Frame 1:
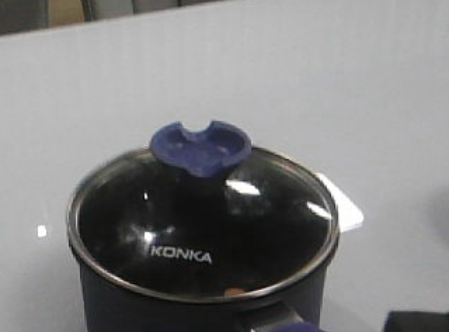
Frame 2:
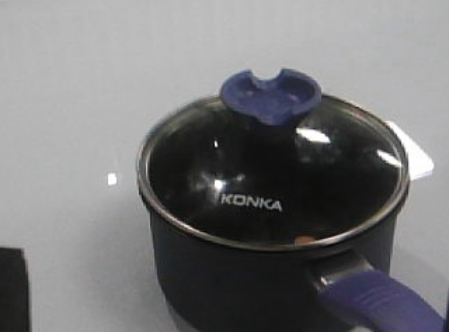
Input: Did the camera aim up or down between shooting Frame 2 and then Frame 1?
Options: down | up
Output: up
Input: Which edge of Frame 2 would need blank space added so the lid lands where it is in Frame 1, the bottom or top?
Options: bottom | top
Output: top
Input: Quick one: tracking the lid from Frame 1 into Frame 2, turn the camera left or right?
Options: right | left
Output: right
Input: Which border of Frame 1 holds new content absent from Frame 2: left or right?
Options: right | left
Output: right
